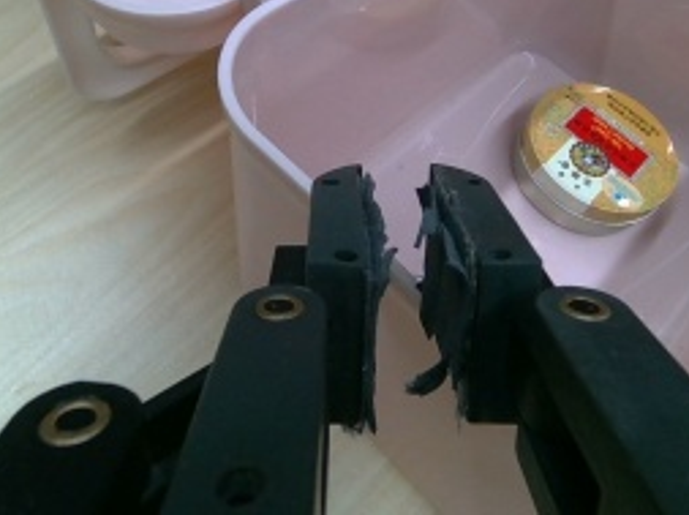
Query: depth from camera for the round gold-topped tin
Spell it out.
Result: twenty-six centimetres
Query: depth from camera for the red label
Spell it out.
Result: twenty-seven centimetres
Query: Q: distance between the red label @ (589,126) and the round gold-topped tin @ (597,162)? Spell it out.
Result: two centimetres
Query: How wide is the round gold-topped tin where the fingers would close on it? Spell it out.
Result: seven centimetres
